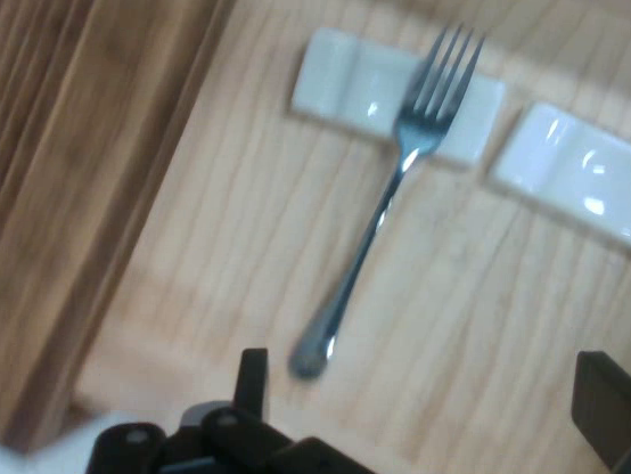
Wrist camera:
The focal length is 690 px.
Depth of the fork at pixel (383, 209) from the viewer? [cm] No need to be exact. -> ~37cm
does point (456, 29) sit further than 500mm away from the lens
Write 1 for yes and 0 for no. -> 0
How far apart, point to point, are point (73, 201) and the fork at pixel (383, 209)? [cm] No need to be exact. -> ~16cm
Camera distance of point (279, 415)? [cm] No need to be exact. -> ~39cm
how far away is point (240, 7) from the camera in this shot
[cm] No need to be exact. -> ~39cm
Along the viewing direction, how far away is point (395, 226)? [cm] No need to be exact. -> ~39cm
